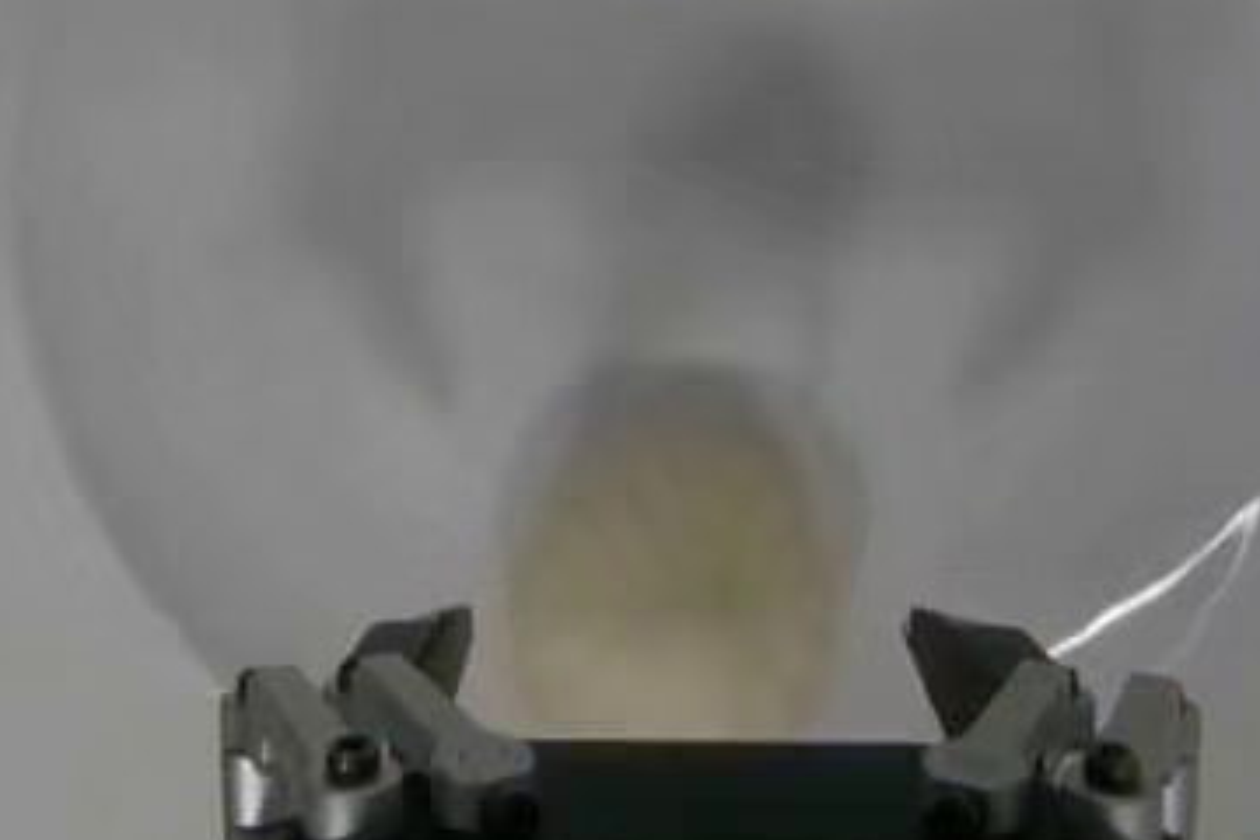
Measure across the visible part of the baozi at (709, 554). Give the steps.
Real span: about 8.0 cm
Edges: (512, 554), (831, 554)
Apparent span = 831 - 512 = 319 px
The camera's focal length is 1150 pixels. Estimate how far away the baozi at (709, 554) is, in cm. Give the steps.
Distance from the camera = focal length * real span / apparent span = 1150 * 8.0 / 319 = 28.8 cm
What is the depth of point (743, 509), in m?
0.29
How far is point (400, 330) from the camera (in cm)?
27.9
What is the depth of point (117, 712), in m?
0.28
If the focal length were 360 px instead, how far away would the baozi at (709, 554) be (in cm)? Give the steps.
Distance from the camera = focal length * real span / apparent span = 360 * 8.0 / 319 = 9.0 cm
